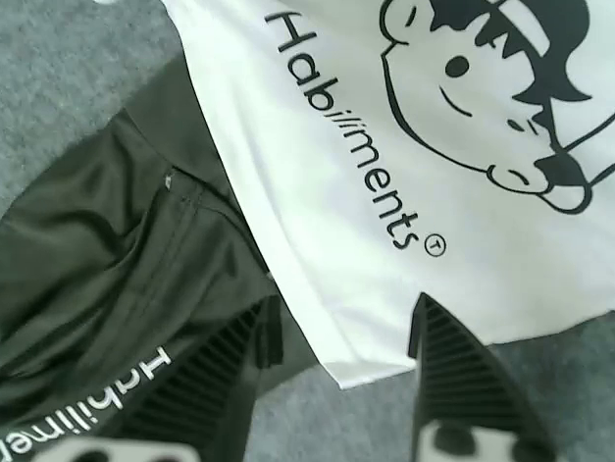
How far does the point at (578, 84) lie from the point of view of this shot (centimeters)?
The depth is 21.6 cm.
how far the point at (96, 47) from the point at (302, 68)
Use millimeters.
Estimated: 112 mm.
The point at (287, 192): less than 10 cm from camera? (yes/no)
No
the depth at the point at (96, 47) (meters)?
Estimated at 0.236 m.
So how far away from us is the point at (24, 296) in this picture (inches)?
9.4 in or so.
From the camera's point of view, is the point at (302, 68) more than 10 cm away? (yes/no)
Yes
